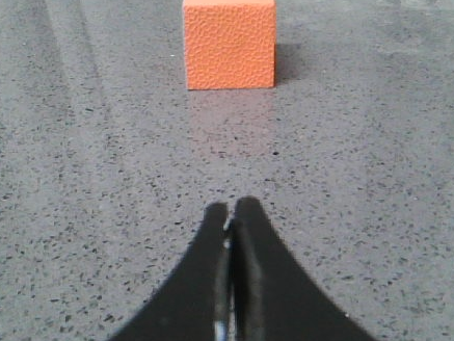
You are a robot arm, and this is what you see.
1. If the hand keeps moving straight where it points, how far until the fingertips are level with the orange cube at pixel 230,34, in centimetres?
22.6 centimetres
